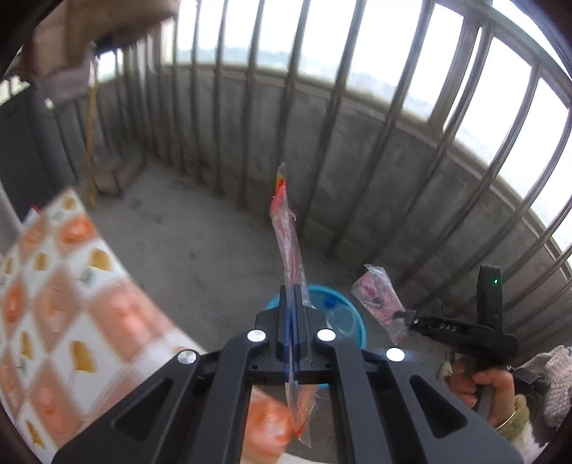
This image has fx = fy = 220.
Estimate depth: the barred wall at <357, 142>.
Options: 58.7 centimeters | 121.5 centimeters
58.7 centimeters
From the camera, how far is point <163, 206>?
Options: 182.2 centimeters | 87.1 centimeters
87.1 centimeters
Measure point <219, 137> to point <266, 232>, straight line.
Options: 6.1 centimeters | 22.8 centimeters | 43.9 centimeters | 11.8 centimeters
43.9 centimeters
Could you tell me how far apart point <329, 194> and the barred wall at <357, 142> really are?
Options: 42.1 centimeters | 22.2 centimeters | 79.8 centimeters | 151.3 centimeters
22.2 centimeters
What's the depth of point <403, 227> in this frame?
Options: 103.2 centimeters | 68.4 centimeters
68.4 centimeters
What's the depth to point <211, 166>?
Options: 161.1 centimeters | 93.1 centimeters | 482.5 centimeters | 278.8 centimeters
93.1 centimeters
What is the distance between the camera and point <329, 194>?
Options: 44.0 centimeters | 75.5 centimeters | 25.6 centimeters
75.5 centimeters
